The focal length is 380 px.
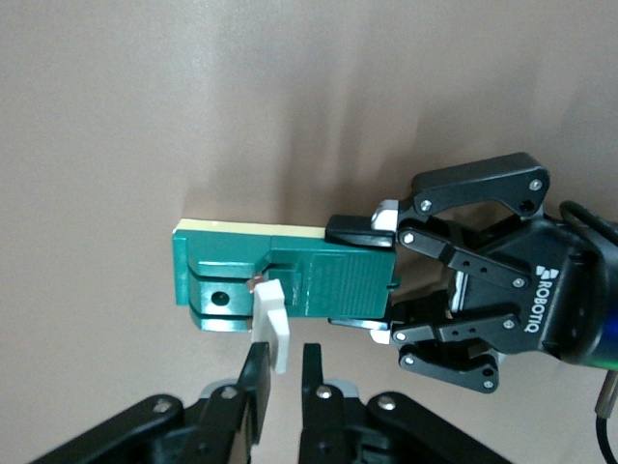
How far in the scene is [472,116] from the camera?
0.656 feet

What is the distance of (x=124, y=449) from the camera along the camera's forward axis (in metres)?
0.094

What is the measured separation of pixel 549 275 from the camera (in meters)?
0.180

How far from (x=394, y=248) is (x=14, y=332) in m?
0.245

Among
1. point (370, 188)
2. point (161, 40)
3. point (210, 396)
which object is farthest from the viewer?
point (370, 188)

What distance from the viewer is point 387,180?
21.1 cm

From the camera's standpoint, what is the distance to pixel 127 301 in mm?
233

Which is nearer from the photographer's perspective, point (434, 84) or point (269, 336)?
point (269, 336)

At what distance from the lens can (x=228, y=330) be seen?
0.618 ft

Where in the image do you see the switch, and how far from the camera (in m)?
[270,319], 0.154 m

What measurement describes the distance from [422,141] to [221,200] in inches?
4.57

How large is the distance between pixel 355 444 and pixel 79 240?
0.193m

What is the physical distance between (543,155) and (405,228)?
98 mm

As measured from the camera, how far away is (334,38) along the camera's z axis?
0.182 m

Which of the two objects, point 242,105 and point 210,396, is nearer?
point 210,396

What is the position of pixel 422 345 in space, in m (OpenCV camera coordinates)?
(0.067, 0.067, 0.224)

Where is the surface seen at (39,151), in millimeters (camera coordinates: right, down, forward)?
(-144, -44, 196)

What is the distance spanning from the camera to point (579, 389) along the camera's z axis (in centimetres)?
28.1
